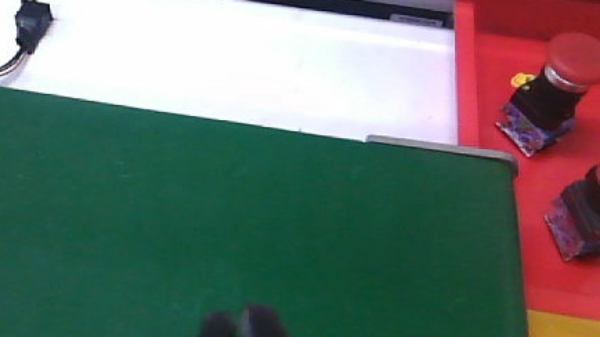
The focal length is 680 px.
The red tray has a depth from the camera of 19 in.
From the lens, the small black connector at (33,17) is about 19 in away.
